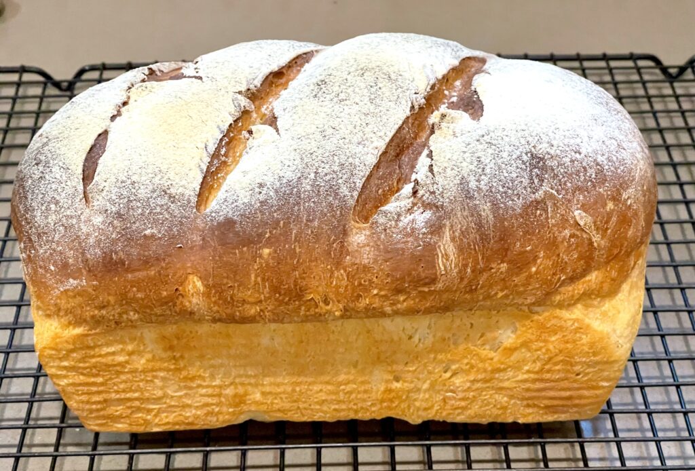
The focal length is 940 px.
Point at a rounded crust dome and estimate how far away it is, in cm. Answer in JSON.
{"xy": [309, 180], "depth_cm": 34.2}
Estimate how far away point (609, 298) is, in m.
0.360
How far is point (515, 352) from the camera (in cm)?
36.5
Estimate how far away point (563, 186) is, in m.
0.342
